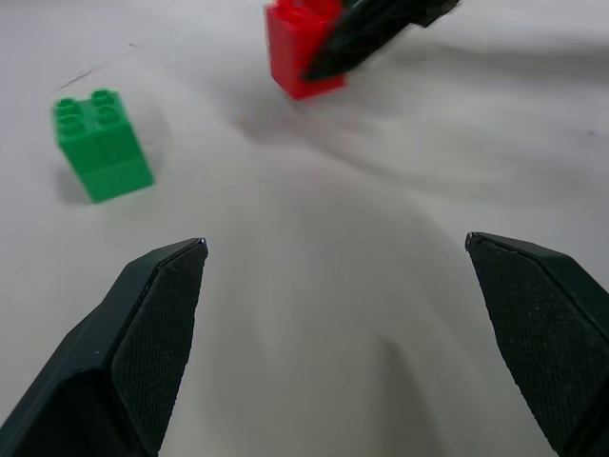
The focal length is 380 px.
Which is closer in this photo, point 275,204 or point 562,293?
point 562,293

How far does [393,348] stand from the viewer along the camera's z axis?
12.8 centimetres

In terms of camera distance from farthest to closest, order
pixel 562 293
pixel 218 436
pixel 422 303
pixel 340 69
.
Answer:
1. pixel 340 69
2. pixel 422 303
3. pixel 218 436
4. pixel 562 293

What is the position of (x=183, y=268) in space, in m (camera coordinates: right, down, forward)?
(-0.027, 0.009, 0.084)

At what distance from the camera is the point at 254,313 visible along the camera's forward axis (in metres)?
0.133

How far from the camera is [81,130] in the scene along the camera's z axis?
0.509 feet

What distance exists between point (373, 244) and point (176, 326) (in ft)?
0.330

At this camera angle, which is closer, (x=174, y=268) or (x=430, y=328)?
(x=174, y=268)

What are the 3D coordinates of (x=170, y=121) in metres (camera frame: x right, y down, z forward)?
(-0.079, -0.064, 0.220)

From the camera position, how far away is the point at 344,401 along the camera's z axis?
0.382 feet

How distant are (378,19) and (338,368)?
0.155 meters

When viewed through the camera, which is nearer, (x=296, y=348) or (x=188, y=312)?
(x=188, y=312)

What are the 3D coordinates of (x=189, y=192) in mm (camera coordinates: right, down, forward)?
(-56, -18, 182)

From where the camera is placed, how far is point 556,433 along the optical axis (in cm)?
6.6

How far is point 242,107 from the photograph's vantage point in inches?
9.00

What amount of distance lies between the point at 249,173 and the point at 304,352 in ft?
0.324

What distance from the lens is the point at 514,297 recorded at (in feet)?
0.263

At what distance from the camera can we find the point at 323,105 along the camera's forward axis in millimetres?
228

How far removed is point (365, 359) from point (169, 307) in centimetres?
7.5

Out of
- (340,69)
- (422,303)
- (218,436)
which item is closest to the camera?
(218,436)

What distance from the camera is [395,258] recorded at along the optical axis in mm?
155
